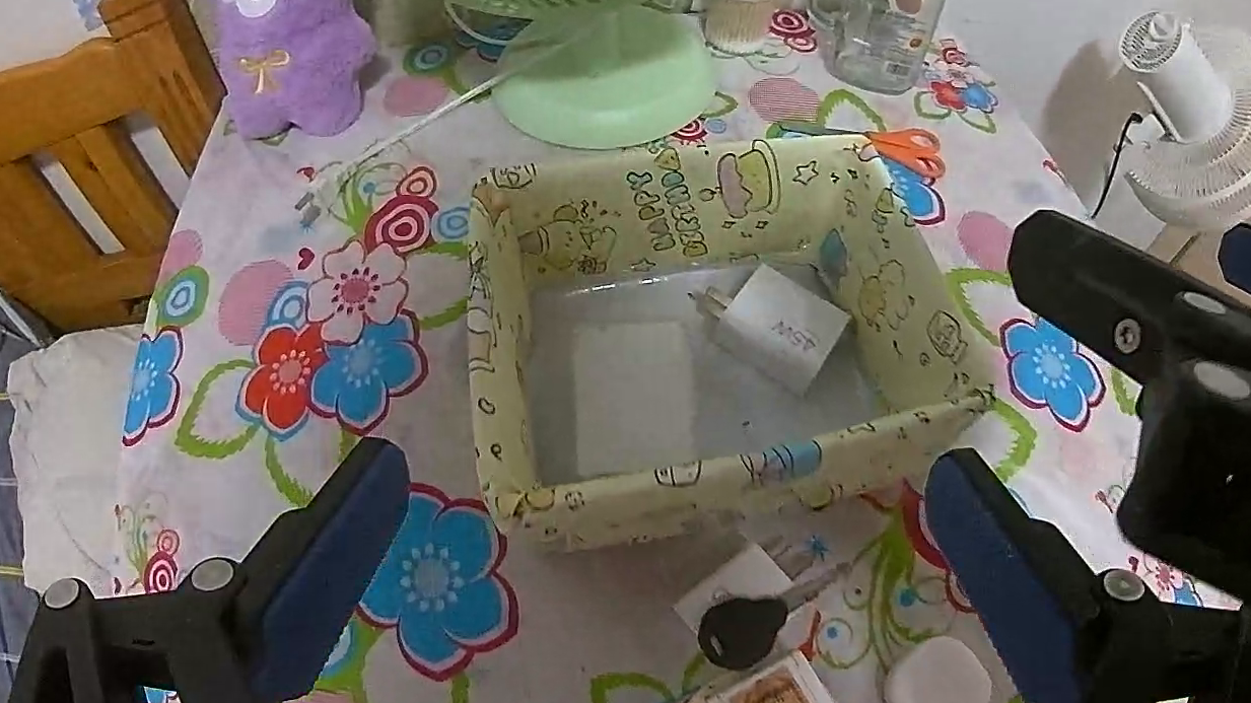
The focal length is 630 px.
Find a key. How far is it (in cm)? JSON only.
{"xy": [742, 631], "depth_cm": 22.4}
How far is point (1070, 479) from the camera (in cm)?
29.0
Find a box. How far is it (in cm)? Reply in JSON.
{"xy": [715, 474], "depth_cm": 19.7}
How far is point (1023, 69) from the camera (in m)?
0.693
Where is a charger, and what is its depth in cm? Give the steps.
Location: (780, 327)
Endpoints: (743, 358), (793, 280)
Apparent span = sqrt((793 - 743)^2 + (358 - 280)^2) = 93 px
True span ≈ 4.8 cm
Distance from the camera = focal length * true span / apparent span = 630 * 4.8 / 93 = 32.5 cm
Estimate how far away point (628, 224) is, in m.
0.308
